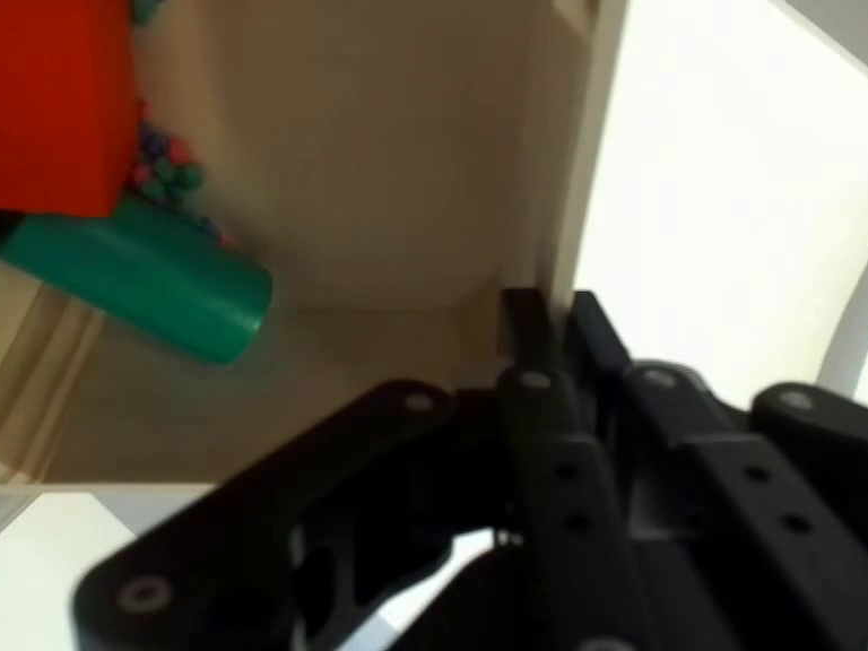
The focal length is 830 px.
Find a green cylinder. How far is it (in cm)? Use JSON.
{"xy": [152, 278], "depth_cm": 20.4}
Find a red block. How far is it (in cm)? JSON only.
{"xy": [27, 79], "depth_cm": 16.8}
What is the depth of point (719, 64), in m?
1.320
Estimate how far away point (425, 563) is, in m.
0.120
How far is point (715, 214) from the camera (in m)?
1.167
